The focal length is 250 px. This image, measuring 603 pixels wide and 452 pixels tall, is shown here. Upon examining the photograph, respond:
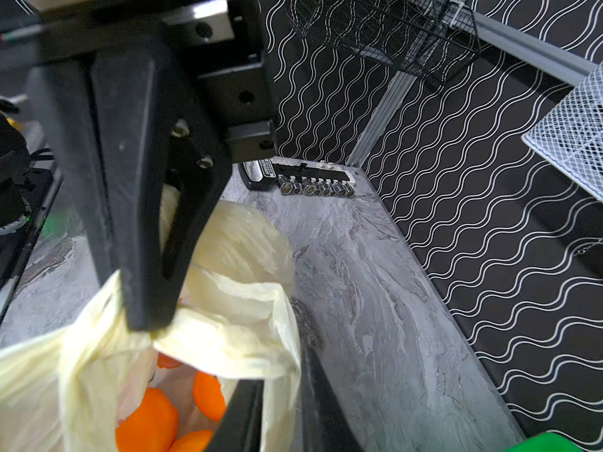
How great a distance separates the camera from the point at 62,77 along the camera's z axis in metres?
0.071

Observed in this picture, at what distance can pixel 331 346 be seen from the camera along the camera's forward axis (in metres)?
0.407

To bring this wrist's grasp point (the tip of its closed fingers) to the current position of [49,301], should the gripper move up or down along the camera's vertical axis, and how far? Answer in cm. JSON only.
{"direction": "down", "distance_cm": 3.9}

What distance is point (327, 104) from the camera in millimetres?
696

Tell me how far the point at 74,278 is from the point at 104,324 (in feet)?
1.165

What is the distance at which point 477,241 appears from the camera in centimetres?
55.1

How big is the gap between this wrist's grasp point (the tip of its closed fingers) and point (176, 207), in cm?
7.3

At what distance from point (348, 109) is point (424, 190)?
295 mm

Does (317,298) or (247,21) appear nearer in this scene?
(247,21)

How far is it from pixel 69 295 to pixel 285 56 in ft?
1.900

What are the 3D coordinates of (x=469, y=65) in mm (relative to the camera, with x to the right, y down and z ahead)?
(363, -326, 569)

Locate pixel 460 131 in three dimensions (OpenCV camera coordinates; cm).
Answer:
(35.1, -19.8, 58.5)

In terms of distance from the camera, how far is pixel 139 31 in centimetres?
7.5

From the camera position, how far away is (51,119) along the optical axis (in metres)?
0.071

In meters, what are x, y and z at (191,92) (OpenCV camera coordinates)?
(-0.039, -0.044, 0.087)

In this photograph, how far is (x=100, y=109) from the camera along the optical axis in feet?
0.232

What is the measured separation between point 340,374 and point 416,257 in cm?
37.5

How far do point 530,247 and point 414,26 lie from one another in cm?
49.9

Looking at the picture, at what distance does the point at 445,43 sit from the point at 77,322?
0.790m

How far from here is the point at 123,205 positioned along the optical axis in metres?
0.071

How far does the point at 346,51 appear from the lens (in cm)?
60.5

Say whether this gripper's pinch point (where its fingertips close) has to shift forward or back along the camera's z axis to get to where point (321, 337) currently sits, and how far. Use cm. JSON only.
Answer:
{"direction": "forward", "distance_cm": 31.4}

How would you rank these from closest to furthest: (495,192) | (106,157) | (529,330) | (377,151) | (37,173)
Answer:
(106,157) → (37,173) → (529,330) → (495,192) → (377,151)

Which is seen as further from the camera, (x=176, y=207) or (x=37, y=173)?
(x=37, y=173)

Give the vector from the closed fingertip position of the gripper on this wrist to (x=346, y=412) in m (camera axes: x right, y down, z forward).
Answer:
(0.067, 0.190, 0.262)

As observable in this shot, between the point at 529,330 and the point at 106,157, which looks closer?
the point at 106,157

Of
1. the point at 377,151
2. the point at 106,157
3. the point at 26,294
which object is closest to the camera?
the point at 106,157
